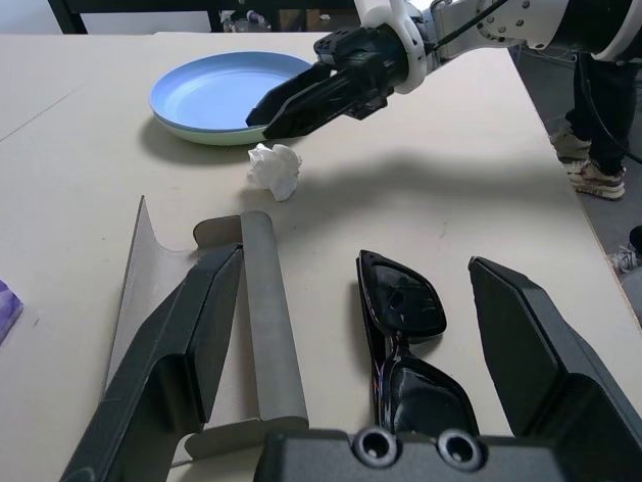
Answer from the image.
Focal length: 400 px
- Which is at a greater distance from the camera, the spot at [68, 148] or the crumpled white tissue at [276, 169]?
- The spot at [68, 148].
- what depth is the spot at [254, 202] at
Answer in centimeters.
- Roughly 34 cm.
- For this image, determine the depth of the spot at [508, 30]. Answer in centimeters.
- Roughly 31 cm.
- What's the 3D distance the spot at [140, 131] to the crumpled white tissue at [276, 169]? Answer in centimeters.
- Roughly 21 cm.
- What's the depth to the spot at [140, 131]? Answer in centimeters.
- Roughly 45 cm.
